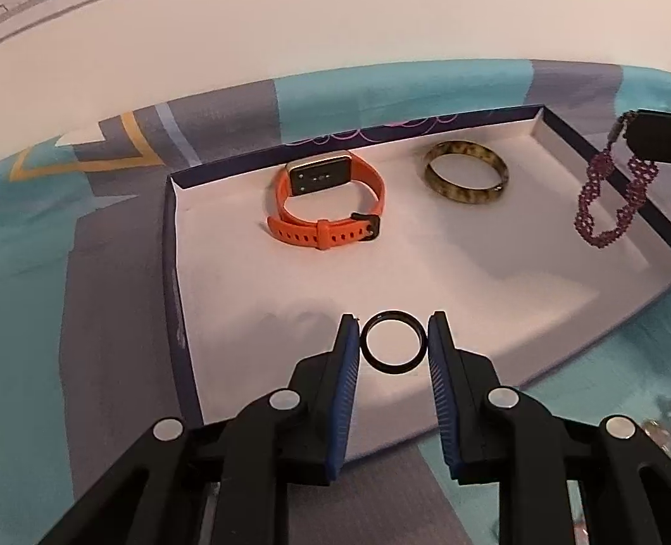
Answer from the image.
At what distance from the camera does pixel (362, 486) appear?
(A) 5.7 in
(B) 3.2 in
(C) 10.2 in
A
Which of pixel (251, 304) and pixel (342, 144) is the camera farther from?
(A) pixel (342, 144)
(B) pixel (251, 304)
A
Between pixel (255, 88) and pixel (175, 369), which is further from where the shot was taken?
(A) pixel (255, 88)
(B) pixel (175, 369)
A
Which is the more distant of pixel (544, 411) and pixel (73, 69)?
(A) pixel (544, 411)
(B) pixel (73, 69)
B
